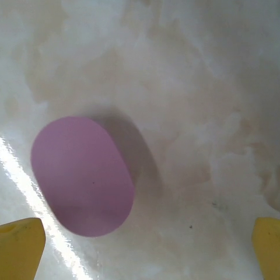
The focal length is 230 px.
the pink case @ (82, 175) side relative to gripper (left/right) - Left.
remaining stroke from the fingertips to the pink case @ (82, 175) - 0.8 in.
